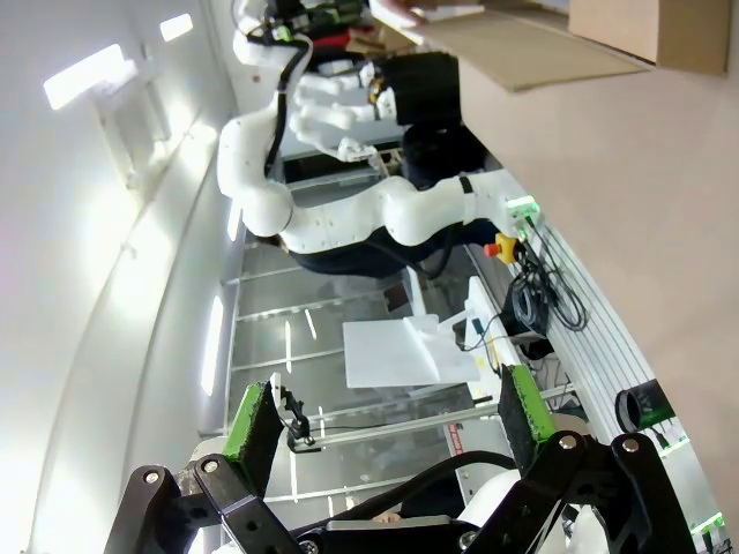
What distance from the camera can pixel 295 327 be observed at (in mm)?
4541

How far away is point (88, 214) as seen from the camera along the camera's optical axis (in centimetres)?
243.8

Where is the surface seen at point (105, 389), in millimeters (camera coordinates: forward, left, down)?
(2270, 1687, 666)

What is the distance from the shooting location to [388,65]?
3.231 meters

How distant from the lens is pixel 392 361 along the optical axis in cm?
130.4

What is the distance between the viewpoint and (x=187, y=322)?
3.514 meters

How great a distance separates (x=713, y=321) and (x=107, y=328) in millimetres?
3009

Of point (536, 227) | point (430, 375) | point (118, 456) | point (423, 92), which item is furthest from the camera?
point (423, 92)

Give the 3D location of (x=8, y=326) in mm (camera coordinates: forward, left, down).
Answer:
(1578, 1852, 208)

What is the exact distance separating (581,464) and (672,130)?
420 millimetres

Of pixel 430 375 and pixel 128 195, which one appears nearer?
pixel 430 375

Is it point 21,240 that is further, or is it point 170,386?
point 170,386

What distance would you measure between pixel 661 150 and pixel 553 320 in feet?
2.441

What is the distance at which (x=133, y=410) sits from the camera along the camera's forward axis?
8.170ft

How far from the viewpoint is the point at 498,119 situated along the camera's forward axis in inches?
31.97

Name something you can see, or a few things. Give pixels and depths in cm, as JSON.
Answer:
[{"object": "box", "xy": [658, 29], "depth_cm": 21.2}]

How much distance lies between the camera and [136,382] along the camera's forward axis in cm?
261.8

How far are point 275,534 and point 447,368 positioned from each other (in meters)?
1.248
